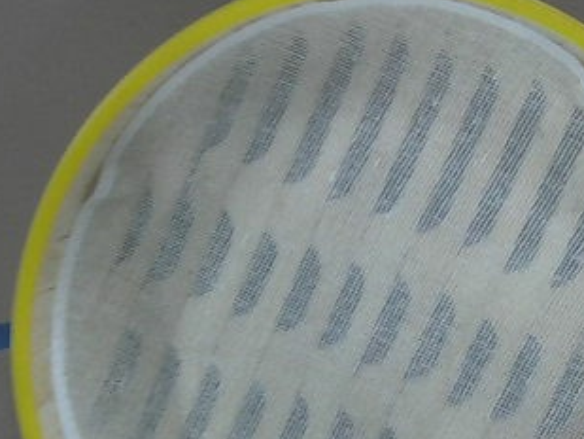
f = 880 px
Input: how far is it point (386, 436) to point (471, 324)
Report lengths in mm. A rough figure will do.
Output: about 48 millimeters
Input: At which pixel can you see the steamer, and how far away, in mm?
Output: (34, 307), 282 millimeters
